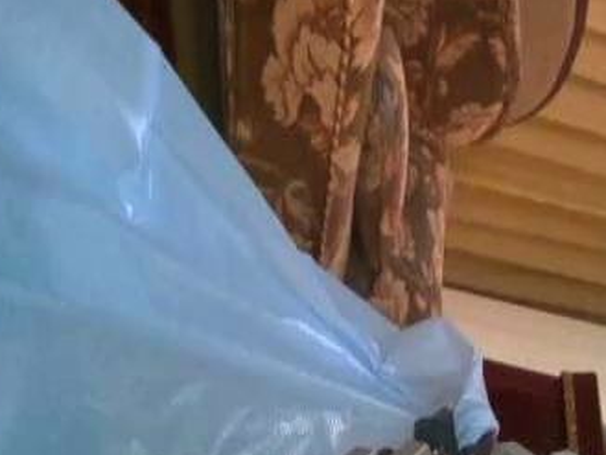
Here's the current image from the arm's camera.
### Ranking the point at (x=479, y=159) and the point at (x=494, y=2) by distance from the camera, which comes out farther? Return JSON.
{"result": "point at (x=479, y=159)"}

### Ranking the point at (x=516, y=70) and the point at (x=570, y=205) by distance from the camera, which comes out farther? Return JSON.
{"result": "point at (x=570, y=205)"}

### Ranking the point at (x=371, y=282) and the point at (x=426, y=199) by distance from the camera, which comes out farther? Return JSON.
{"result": "point at (x=426, y=199)"}

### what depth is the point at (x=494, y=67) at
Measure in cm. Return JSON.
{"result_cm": 160}

